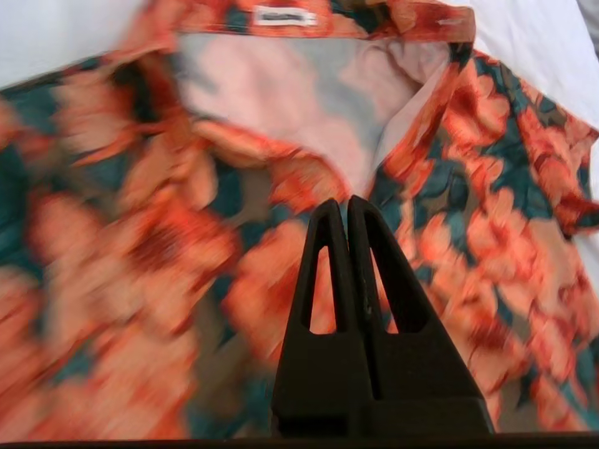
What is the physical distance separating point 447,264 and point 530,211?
0.125 meters

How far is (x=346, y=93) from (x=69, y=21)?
22.2 cm

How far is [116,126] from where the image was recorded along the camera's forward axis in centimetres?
27.7

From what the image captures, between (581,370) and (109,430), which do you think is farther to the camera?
(581,370)

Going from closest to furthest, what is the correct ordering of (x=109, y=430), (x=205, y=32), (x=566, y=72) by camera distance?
(x=109, y=430) < (x=205, y=32) < (x=566, y=72)

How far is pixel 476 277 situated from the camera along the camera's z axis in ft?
1.164

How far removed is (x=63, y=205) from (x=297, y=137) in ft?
0.570

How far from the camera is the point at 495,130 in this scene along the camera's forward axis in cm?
40.9

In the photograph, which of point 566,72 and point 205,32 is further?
point 566,72

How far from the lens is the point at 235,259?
28.7 cm

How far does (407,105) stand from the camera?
362 mm

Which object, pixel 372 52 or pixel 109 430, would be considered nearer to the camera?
pixel 109 430

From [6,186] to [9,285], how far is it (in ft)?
0.190

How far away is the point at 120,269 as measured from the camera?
25.3 centimetres

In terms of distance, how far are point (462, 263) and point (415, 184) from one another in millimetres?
81

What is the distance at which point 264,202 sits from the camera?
1.012ft

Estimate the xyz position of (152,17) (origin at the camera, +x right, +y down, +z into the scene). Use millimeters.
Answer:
(-104, -147, 291)

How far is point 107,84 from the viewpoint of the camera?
0.922 feet

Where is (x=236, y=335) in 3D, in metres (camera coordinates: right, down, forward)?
(-0.041, 0.073, 0.267)

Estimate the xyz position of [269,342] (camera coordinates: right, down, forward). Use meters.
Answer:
(-0.019, 0.078, 0.267)

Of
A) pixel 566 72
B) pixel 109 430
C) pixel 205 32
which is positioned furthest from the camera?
pixel 566 72

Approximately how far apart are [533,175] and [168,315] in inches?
14.64

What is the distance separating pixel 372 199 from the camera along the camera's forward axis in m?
0.327
